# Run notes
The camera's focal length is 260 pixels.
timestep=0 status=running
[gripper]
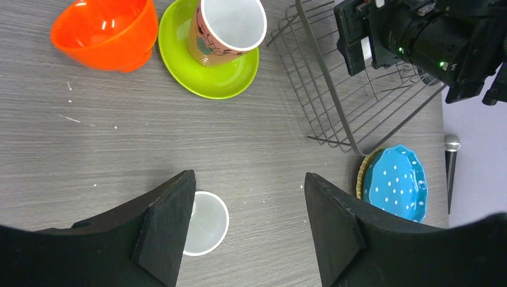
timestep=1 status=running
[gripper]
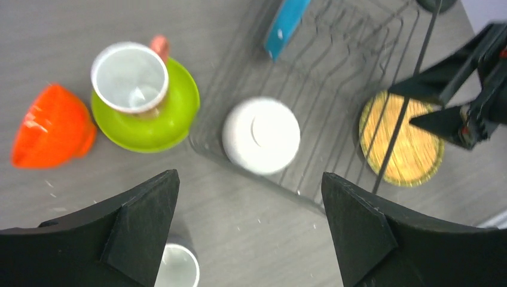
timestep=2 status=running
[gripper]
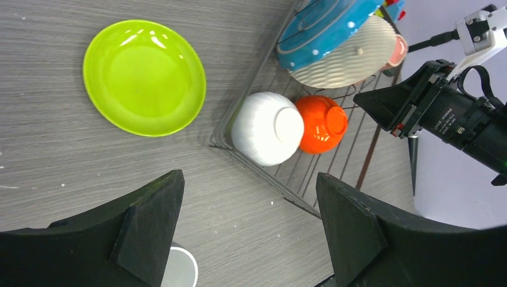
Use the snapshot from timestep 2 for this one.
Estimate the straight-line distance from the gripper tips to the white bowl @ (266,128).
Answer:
21.4 cm
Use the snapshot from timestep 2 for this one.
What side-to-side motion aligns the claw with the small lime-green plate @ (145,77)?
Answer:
left: 14.1 cm
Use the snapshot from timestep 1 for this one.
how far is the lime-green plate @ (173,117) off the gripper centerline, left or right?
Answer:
left: 11.9 cm
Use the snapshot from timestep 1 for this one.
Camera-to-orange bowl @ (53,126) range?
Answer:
28.0 cm
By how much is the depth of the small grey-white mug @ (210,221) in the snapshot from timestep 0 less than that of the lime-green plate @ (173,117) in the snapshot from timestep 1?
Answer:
8.8 cm
